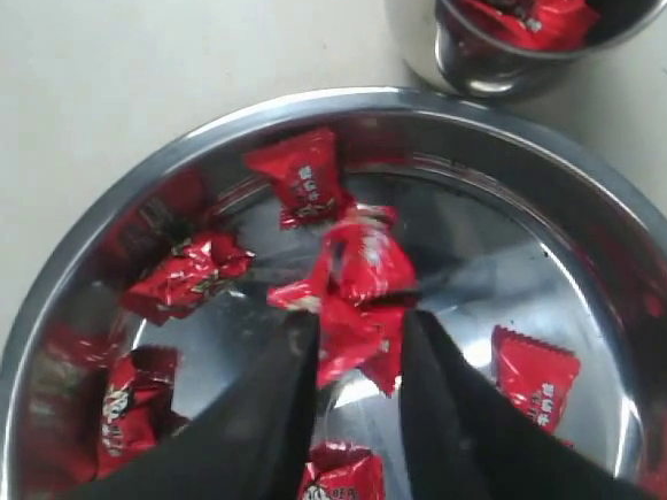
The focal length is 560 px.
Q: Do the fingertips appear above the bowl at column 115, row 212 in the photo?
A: No.
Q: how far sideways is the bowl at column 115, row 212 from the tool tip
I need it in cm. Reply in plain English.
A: Measured left/right from the fingertips, the bowl at column 115, row 212 sits 7.3 cm to the left.
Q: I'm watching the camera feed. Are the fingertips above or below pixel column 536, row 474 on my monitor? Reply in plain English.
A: The fingertips appear above pixel column 536, row 474 in the 2D image.
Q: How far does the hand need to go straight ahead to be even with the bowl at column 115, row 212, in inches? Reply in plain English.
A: To be level with the bowl at column 115, row 212, the gripper must still advance 2.2 in.
